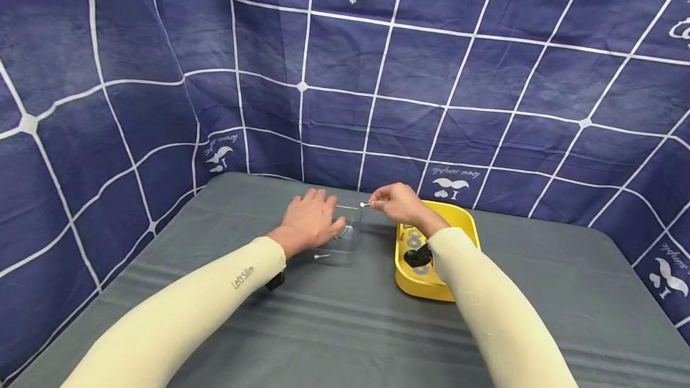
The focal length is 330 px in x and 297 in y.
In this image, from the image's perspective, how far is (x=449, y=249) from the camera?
44.5cm

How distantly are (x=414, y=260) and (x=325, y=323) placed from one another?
182 millimetres

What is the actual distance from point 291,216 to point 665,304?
733mm

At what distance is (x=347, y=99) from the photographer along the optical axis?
2.249 feet

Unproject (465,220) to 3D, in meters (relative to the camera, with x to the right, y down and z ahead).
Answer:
(0.253, 0.063, 0.677)

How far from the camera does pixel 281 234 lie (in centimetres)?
52.2

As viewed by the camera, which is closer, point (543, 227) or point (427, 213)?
point (427, 213)

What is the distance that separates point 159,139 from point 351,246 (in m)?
0.417

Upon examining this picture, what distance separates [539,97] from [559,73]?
0.059m

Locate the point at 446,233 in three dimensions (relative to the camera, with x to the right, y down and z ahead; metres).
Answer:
(0.146, 0.063, 0.468)

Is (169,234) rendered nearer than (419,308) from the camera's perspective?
No

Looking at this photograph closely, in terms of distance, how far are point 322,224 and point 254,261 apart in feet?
0.506

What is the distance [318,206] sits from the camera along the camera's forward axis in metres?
0.589

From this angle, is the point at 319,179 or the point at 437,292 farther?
the point at 319,179

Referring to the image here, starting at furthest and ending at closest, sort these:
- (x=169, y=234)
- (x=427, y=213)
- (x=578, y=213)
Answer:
(x=578, y=213)
(x=169, y=234)
(x=427, y=213)

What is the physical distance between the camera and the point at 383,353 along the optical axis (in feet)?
1.681

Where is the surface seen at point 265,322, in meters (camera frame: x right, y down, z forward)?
(-0.124, 0.225, 0.552)

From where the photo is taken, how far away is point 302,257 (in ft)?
2.187

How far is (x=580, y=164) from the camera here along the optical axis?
69.1 cm

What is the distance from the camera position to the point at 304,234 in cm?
53.9

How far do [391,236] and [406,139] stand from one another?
242 mm

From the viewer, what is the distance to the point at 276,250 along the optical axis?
47.4 centimetres

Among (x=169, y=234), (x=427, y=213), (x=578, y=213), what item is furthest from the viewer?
(x=578, y=213)
